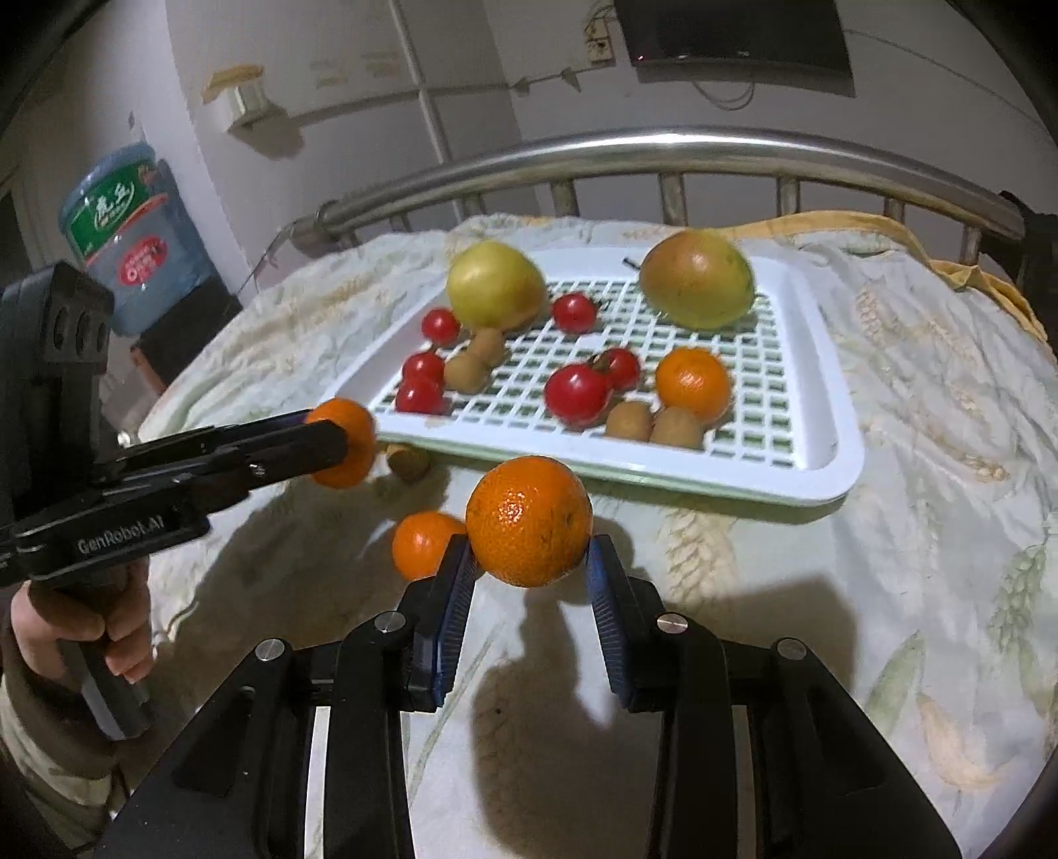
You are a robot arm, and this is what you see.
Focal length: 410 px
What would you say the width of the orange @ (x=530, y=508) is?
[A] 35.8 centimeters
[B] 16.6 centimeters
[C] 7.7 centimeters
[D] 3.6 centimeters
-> [D] 3.6 centimeters
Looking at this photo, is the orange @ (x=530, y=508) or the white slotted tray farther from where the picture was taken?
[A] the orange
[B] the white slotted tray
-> [B] the white slotted tray
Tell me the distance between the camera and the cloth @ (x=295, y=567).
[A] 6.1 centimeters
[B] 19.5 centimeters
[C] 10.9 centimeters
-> [B] 19.5 centimeters
